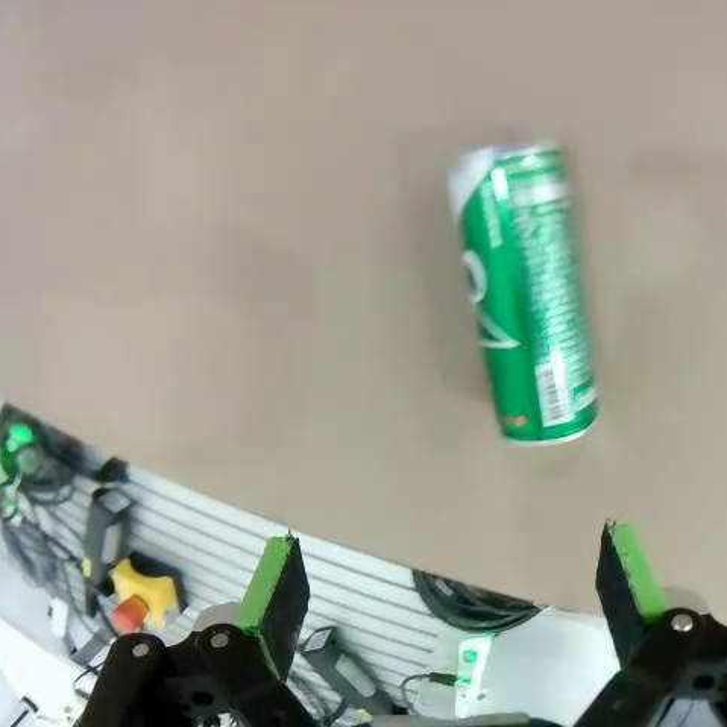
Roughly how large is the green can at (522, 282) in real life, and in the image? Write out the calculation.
Actual size ≈ 12.8 cm
Edges: (503, 148), (545, 443)
Size in the image = sqrt((545 - 503)^2 + (443 - 148)^2) = 298 px
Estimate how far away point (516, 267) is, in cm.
22.5
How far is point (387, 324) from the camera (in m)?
0.304
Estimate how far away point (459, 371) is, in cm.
30.4
